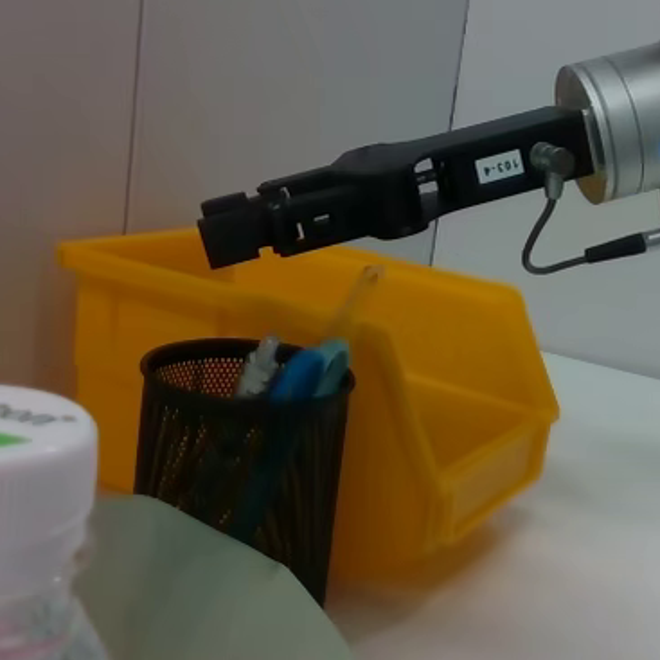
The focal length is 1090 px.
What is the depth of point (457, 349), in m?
0.58
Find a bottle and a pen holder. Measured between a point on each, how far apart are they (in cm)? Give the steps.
Bottle: pixel (8, 454), depth: about 14.1 cm
Pen holder: pixel (250, 466), depth: about 40.4 cm
Gap in the image plane: about 5.2 cm
Depth gap = 40.4 - 14.1 = 26.3 cm
Straight-line distance = sqrt(gap in the image plane^2 + depth gap^2) = sqrt(5.2^2 + 26.3^2) = 26.8 cm
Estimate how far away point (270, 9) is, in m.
0.66
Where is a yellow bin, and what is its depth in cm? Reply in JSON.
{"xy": [454, 403], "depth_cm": 58.3}
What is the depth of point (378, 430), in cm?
46.0
